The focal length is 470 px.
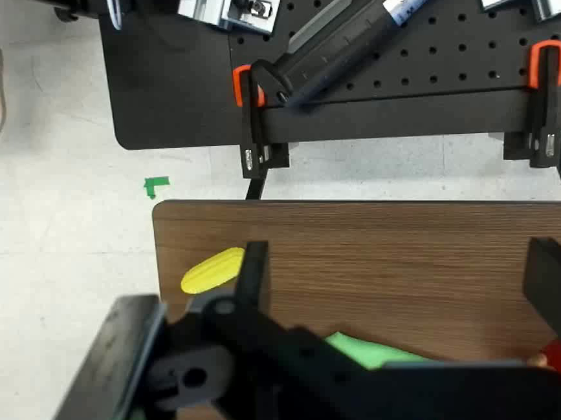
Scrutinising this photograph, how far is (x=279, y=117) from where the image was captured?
509 mm

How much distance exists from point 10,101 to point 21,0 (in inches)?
10.65

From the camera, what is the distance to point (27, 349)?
5.238 feet

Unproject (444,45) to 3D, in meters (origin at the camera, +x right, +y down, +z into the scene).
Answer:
(0.161, -0.161, 0.452)

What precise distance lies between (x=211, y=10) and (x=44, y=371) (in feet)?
4.922

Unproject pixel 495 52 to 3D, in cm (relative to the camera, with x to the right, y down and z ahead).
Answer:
(20.7, -15.2, 44.0)

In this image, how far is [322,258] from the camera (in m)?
0.542

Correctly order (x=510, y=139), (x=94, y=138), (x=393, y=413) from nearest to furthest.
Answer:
(x=393, y=413), (x=510, y=139), (x=94, y=138)

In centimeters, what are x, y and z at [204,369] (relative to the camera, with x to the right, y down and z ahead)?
(-1.8, 3.8, 11.6)

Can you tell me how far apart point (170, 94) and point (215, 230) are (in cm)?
16.1

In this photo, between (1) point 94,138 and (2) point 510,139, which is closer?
(2) point 510,139

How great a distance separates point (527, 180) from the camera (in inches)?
41.39

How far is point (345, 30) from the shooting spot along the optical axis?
1.456ft

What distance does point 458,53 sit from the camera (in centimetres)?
45.0

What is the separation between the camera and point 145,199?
53.40 inches

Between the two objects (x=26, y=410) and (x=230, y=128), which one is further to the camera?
(x=26, y=410)

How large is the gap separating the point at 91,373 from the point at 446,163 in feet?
3.595

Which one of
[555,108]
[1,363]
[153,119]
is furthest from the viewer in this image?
[1,363]

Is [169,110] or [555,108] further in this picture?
[169,110]

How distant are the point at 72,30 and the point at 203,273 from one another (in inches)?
40.30

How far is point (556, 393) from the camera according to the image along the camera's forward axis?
85mm

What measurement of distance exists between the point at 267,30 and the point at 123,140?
0.206m

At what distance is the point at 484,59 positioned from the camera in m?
0.444
